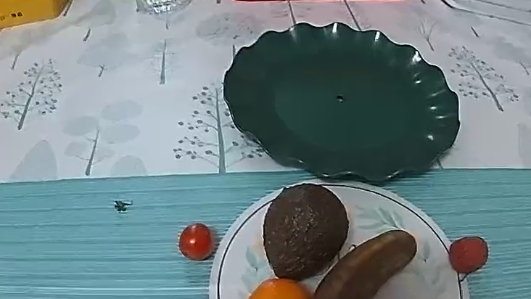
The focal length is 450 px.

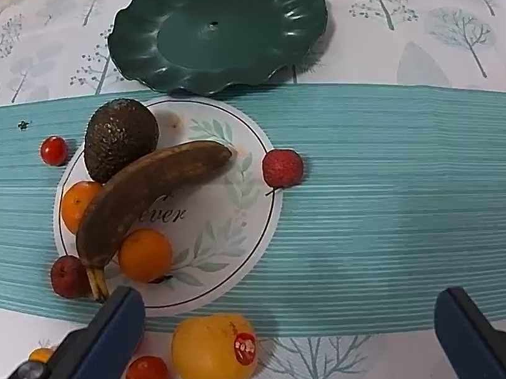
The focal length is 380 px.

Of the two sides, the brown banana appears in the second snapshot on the left.
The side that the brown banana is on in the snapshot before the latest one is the right.
